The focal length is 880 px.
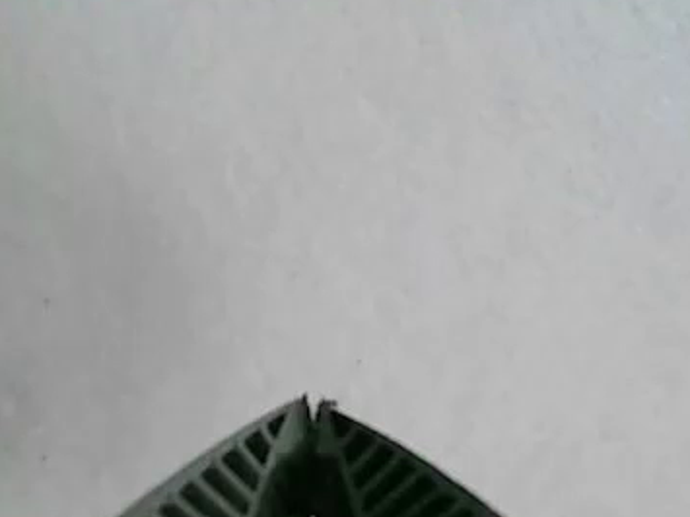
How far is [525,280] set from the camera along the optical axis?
20.9 centimetres

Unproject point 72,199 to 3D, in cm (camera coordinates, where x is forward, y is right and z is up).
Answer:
(17.9, -5.5, 1.2)

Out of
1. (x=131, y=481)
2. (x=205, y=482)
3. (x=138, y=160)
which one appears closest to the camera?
(x=205, y=482)

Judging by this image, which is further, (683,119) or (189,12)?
(683,119)

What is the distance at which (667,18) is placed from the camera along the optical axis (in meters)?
0.258

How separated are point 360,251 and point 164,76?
5.8 cm

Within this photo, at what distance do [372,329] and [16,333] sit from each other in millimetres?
72

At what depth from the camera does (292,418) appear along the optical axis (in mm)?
126

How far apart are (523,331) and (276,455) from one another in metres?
0.103

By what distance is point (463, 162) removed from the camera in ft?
0.706

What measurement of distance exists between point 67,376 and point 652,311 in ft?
0.458

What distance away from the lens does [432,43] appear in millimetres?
225

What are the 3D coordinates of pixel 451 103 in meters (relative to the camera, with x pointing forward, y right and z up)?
(0.220, 0.027, 0.039)

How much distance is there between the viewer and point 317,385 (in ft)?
0.597

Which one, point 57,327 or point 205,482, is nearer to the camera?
point 205,482

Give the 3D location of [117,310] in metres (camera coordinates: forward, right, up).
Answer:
(0.174, -0.045, -0.010)

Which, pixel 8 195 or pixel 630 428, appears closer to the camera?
pixel 8 195

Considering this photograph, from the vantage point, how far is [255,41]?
0.207 meters

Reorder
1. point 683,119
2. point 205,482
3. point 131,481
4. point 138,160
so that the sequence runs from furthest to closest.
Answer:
point 683,119
point 138,160
point 131,481
point 205,482

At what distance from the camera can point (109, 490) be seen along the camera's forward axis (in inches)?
6.35

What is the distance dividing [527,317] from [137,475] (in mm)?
95

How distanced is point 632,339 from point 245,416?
0.099 metres

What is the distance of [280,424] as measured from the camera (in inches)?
4.92
